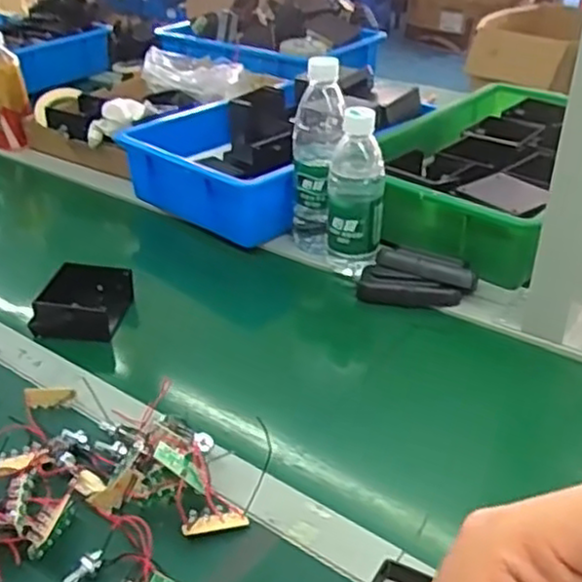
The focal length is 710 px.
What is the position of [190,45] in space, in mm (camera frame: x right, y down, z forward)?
(-205, -500, 1439)

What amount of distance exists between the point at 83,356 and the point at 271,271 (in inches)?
11.68

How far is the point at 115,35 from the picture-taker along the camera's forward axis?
64.24 inches

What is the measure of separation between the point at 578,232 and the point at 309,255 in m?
0.321

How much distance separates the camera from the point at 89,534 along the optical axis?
0.514 metres

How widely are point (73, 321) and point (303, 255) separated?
0.975 feet

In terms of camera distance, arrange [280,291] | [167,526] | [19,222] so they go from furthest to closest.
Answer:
1. [19,222]
2. [280,291]
3. [167,526]

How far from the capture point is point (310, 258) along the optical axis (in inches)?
34.53

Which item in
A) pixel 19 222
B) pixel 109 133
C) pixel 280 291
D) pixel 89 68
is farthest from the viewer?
pixel 89 68

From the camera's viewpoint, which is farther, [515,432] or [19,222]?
[19,222]

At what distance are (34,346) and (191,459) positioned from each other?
0.258 meters

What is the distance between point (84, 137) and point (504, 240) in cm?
66.1

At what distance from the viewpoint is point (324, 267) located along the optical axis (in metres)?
0.865

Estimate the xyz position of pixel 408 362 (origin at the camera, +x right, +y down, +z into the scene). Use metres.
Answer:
(0.152, 0.092, 0.937)

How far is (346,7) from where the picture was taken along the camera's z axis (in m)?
1.480

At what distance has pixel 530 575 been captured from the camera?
16.6 cm

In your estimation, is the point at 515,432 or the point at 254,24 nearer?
the point at 515,432

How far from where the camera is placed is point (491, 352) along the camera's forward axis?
89.0 centimetres

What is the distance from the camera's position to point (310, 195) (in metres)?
0.834

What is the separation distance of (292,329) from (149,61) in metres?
0.612

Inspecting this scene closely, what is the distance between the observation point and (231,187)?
849 millimetres

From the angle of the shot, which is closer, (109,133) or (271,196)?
(271,196)

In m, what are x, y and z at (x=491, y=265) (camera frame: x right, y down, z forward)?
(0.223, -0.028, 0.811)
